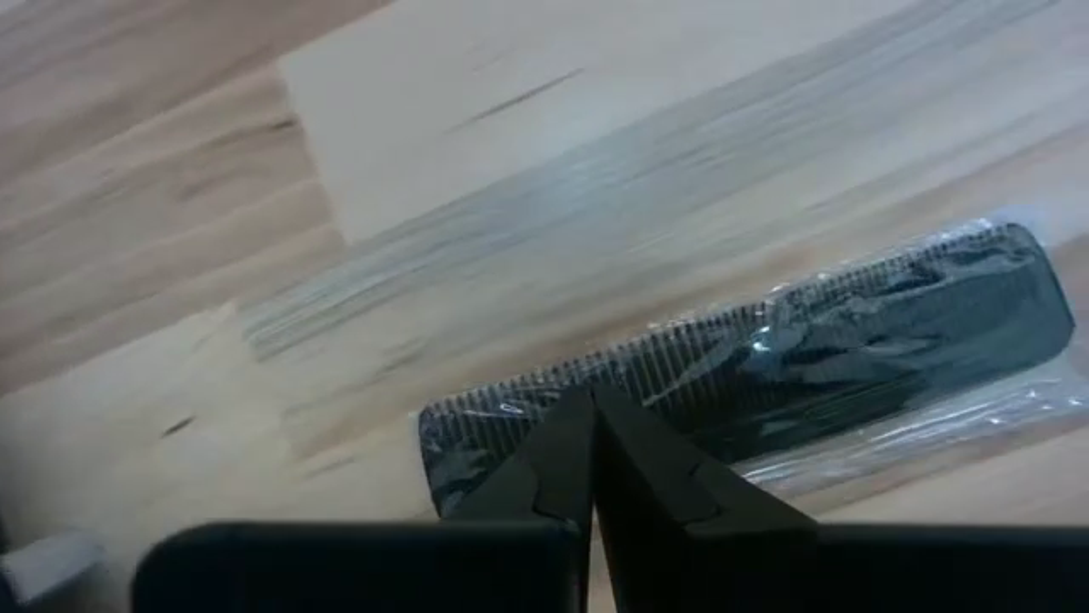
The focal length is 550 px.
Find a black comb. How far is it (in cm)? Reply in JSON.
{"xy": [773, 373], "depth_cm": 10.7}
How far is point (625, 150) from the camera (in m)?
0.112
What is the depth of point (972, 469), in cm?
10.8
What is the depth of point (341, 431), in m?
0.121
